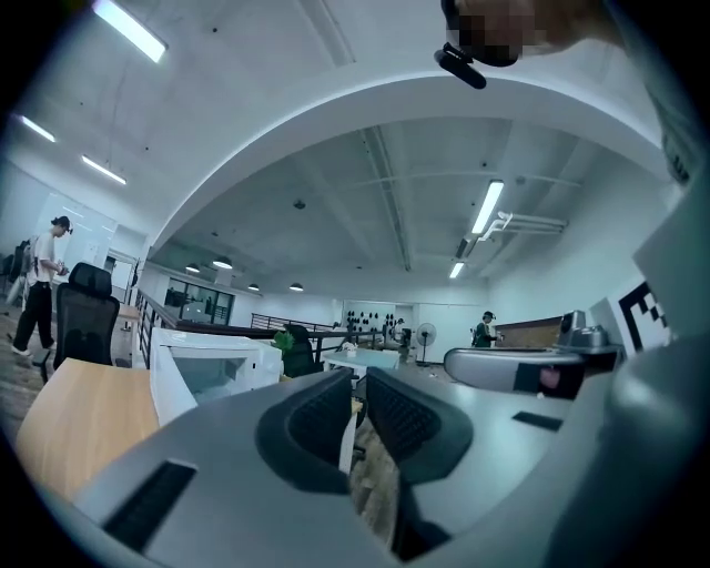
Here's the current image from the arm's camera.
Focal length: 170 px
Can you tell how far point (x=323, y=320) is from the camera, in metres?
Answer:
4.768
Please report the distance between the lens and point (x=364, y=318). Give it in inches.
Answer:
188.0
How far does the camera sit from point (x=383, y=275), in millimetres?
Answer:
5061
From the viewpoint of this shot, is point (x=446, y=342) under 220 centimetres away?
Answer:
Nope.
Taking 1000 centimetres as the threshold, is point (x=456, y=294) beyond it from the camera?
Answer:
Nope.
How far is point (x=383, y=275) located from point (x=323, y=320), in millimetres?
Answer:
2232
